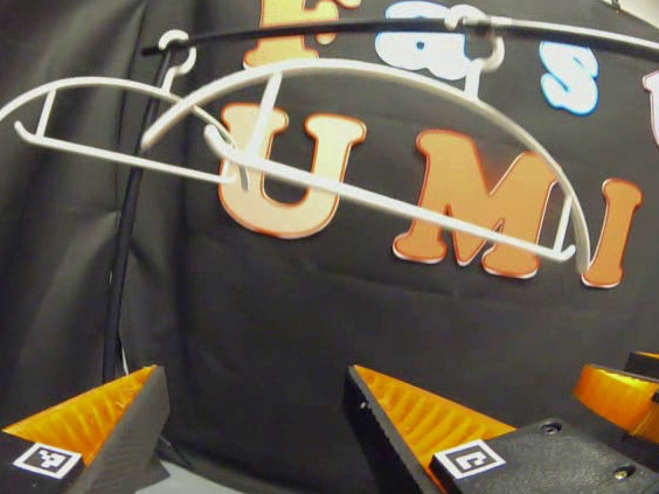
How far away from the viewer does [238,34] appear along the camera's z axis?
0.320 metres

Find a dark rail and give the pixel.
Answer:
(608, 41)

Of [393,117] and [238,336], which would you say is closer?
[393,117]

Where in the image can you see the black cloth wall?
(275, 319)

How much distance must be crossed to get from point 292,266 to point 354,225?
0.171 m

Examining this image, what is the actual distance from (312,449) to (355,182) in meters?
0.809

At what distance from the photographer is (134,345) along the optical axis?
923mm

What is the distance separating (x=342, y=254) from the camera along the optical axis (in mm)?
816

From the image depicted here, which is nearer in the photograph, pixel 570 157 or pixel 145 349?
pixel 570 157

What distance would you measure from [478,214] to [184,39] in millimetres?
680

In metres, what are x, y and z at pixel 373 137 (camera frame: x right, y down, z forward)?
(0.097, -0.255, 0.745)

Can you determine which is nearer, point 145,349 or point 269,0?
point 269,0

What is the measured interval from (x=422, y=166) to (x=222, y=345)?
0.669 metres

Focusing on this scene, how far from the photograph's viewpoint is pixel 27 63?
1.358 ft

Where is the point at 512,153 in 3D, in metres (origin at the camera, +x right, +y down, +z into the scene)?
(0.420, -0.217, 0.747)

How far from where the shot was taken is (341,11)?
706mm

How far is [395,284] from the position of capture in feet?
2.714

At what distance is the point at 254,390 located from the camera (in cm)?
89.6

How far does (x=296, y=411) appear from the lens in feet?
2.937
